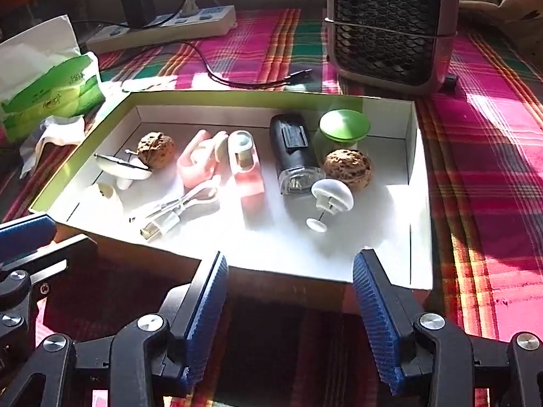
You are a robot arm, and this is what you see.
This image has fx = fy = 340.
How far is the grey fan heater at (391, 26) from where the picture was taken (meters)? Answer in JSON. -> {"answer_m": 0.254}
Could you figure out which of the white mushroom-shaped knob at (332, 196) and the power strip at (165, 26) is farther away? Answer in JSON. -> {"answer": "power strip"}
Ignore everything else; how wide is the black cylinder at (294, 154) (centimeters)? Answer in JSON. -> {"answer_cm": 2.5}
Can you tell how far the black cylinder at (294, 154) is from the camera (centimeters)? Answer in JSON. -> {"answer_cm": 21.3}
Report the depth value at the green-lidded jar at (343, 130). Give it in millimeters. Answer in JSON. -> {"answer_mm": 212}
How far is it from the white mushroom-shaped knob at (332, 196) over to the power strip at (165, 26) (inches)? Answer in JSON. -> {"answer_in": 15.8}
